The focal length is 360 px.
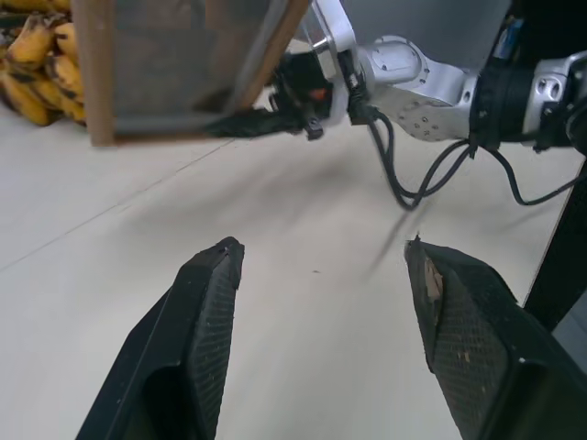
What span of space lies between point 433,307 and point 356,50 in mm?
252

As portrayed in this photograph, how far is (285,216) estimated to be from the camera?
1.250ft

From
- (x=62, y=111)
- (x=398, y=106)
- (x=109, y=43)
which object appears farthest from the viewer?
(x=62, y=111)

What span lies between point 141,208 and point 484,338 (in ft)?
1.251

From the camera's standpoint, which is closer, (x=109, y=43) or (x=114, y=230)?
(x=109, y=43)

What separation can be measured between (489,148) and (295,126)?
0.172 meters

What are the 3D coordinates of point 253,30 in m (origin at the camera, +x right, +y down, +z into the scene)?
(-0.028, -0.136, 0.256)

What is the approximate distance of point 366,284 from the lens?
32.0 cm

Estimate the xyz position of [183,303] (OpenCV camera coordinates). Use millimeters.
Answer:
(-21, 16, 69)

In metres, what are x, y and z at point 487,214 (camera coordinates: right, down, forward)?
(0.213, -0.008, 0.393)

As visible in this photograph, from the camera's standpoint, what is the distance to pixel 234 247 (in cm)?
9.7

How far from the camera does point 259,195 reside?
405 millimetres

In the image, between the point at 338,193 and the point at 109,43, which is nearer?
the point at 109,43

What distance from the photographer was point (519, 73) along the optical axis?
0.288 meters

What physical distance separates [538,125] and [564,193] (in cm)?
20.0

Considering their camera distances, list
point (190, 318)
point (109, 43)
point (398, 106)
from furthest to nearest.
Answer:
1. point (398, 106)
2. point (109, 43)
3. point (190, 318)

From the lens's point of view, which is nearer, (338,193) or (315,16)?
(315,16)

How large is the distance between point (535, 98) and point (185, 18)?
266 mm

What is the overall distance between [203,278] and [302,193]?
338 mm

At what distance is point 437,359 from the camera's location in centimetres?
8.3

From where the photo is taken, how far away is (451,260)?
7.9 centimetres

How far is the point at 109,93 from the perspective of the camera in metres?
0.261

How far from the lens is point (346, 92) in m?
0.300
